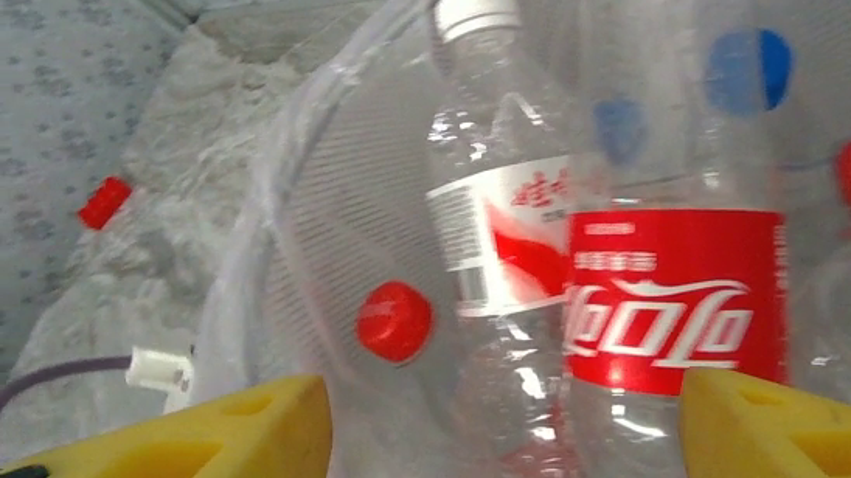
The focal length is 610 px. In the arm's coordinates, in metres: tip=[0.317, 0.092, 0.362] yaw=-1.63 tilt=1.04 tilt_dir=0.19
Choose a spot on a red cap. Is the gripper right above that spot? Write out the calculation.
Red cap: at (395, 314)
Spot straight below the gripper: (626, 455)
Error right in the picture ≈ -0.089 m
Error up in the picture ≈ 0.058 m
Picture right, in the arm's axes = (cos(yaw), sin(yaw)) = (cos(-1.63), sin(-1.63)) = (-0.059, -0.998)
Picture up, in the arm's axes = (-sin(yaw), cos(yaw)) = (0.998, -0.059)
Move = error right × picture right + error up × picture up = -0.089 × (-0.059, -0.998) + 0.058 × (0.998, -0.059) = (0.063, 0.085) m
New position = tip + move = (0.317, 0.092) + (0.063, 0.085) = (0.380, 0.177) m
Distance to move = √(0.063² + 0.085²) = 0.106 m
Lined up (within 0.02 m)? 0.106 ≥ 0.02, so no
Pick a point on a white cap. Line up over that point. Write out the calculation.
White cap: at (482, 6)
Spot straight below the gripper: (626, 455)
Error right in the picture ≈ -0.030 m
Error up in the picture ≈ 0.154 m
Picture right, in the arm's axes = (cos(yaw), sin(yaw)) = (cos(-1.63), sin(-1.63)) = (-0.059, -0.998)
Picture up, in the arm's axes = (-sin(yaw), cos(yaw)) = (0.998, -0.059)
Move = error right × picture right + error up × picture up = -0.030 × (-0.059, -0.998) + 0.154 × (0.998, -0.059) = (0.155, 0.021) m
New position = tip + move = (0.317, 0.092) + (0.155, 0.021) = (0.472, 0.113) m
Distance to move = √(0.155² + 0.021²) = 0.156 m
Lined up to begin with (within 0.02 m)? 0.156 ≥ 0.02, so no
